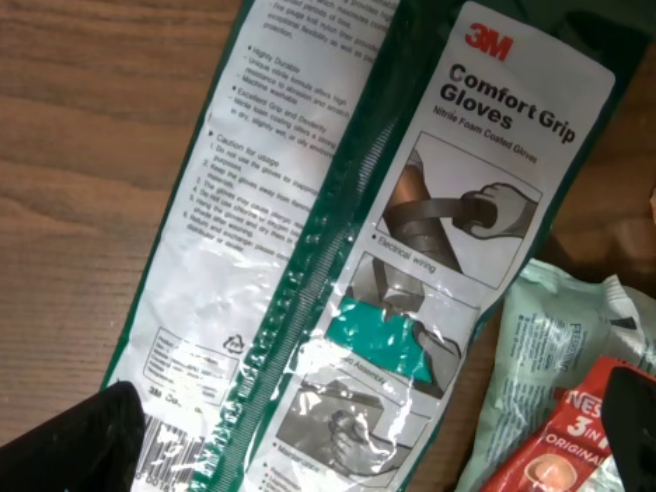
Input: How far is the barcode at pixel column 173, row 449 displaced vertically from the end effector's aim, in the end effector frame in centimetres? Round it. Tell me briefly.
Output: Estimate: 8 cm down.
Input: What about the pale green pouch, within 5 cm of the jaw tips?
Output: Nope.
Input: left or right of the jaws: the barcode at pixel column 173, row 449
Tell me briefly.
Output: Left.
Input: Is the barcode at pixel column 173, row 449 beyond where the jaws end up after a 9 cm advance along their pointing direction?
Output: Nope.
